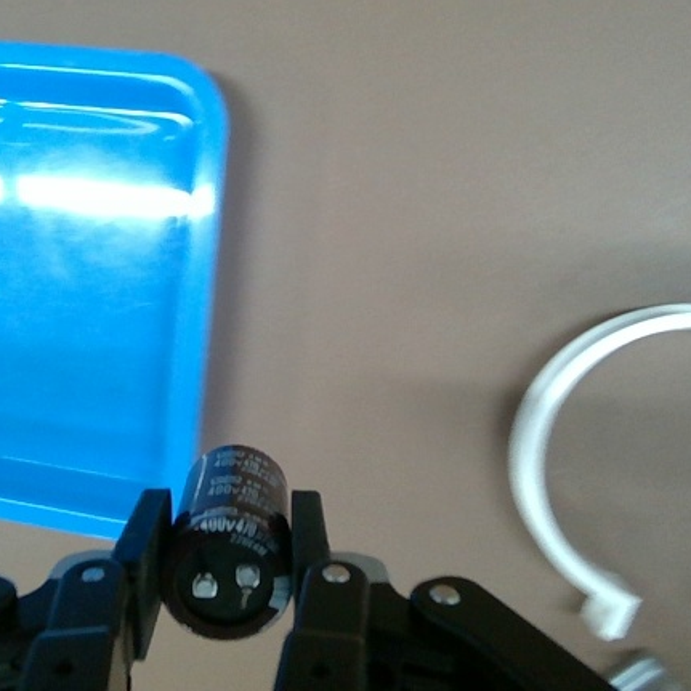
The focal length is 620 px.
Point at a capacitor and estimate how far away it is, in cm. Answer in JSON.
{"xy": [230, 518], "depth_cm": 14.0}
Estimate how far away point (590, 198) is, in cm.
31.8
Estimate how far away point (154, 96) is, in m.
0.323
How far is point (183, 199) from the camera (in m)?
0.346
